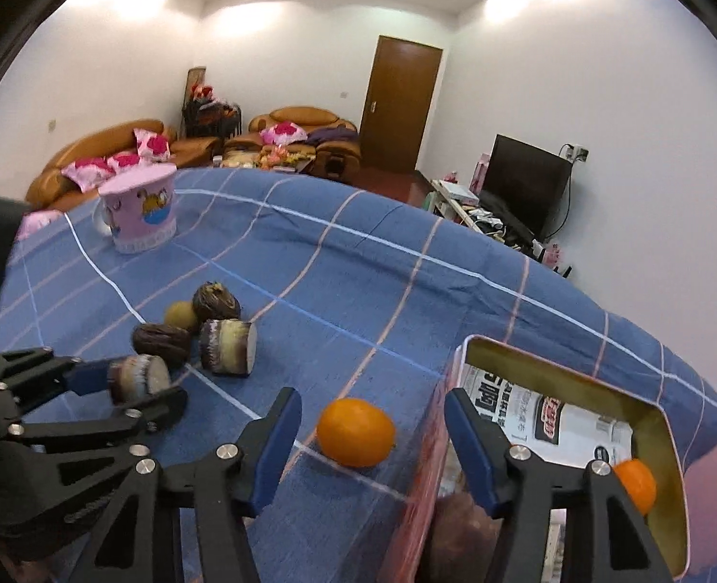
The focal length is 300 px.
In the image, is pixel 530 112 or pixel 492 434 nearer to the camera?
pixel 492 434

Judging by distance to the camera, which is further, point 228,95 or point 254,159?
point 228,95

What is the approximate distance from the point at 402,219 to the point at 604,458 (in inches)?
10.77

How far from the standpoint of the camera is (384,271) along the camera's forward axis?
248 mm

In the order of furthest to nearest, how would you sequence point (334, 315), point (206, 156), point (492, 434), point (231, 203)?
point (206, 156)
point (231, 203)
point (334, 315)
point (492, 434)

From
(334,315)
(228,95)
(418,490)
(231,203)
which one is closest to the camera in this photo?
(418,490)

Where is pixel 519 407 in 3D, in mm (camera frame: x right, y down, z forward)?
(112, 79, 172)

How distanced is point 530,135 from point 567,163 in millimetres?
662

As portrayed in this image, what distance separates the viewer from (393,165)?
13.419 ft

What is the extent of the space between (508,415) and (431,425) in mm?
66

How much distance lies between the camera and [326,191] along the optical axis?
297mm

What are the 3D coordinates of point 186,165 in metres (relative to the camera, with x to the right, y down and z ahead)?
(-1.643, -1.235, 2.294)

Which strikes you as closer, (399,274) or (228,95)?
(399,274)

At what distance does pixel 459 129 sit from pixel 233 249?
10.479 feet

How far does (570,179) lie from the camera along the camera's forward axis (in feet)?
3.787

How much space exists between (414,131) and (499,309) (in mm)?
4337

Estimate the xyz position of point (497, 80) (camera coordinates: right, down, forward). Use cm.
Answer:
(117.4, -189.1, 188.7)

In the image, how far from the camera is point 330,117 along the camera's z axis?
3.317 metres

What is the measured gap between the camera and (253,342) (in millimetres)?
173

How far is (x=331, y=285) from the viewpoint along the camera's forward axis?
0.252 meters

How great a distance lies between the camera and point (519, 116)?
1.634m

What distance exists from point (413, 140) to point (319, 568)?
178.39 inches

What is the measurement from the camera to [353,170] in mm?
3074
